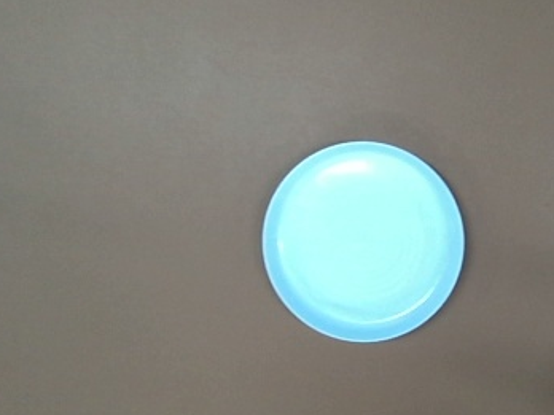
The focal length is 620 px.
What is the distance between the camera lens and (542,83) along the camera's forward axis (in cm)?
53.6

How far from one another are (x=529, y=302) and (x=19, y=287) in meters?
0.51

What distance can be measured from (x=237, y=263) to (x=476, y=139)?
256 mm

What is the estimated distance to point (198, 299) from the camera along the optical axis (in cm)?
62.1

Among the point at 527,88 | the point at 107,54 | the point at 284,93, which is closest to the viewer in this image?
the point at 527,88

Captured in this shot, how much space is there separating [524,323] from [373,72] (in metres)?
0.27

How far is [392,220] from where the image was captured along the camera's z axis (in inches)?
22.26

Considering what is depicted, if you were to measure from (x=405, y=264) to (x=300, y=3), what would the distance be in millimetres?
261

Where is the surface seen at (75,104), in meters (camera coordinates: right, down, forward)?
(-0.193, -0.100, 0.643)

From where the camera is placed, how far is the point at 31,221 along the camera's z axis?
2.164 ft

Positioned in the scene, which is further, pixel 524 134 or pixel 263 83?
pixel 263 83

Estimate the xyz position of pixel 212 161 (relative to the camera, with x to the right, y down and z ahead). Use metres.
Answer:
(-0.060, -0.043, 0.612)

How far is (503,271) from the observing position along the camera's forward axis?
549 mm

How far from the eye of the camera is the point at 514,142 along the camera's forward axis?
543mm

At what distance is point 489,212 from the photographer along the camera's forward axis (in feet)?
1.81

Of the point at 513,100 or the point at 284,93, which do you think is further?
the point at 284,93

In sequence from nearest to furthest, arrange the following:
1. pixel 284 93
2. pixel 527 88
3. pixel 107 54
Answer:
pixel 527 88 → pixel 284 93 → pixel 107 54

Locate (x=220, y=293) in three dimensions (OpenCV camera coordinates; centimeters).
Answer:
(-5.4, 8.5, 61.5)

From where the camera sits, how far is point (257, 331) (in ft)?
2.00

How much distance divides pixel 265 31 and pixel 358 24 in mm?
88

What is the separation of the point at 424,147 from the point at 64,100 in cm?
35.4

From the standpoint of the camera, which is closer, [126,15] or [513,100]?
[513,100]

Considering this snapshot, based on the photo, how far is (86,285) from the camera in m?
0.65
